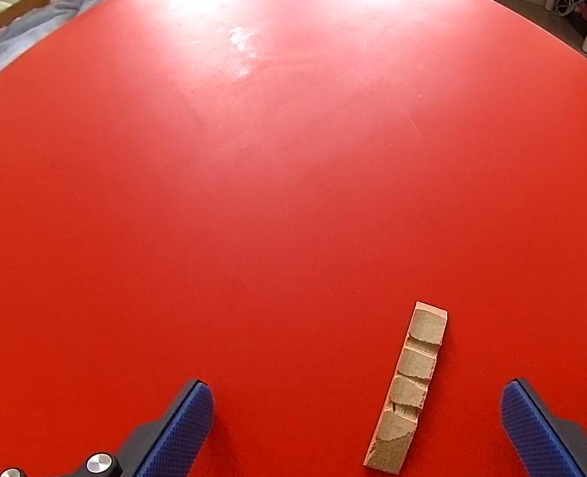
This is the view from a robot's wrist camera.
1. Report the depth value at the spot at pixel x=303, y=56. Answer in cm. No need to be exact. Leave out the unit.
22
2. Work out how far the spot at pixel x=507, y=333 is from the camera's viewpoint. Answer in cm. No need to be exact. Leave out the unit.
12
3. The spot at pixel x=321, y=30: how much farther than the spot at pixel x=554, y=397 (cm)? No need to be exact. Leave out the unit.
14
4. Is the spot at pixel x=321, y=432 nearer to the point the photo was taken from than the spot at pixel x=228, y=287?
Yes.
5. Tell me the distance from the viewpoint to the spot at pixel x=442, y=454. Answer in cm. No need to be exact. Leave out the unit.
10
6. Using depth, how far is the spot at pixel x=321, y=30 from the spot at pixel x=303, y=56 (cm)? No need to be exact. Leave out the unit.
4
